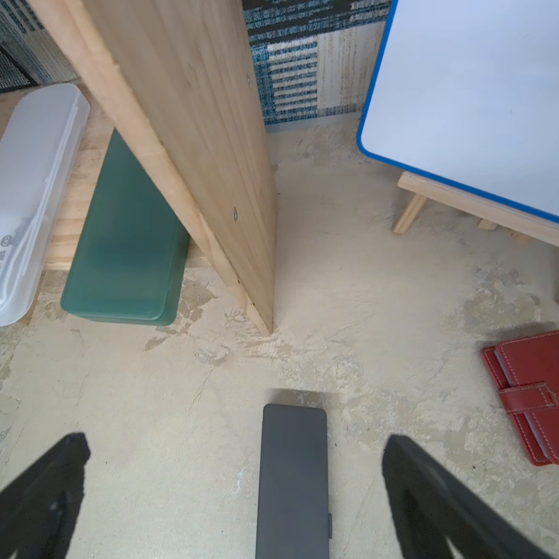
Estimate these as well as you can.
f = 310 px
Input: Are the jaws nearer the whiteboard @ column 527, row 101 or the dark green case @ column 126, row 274?
Output: The dark green case.
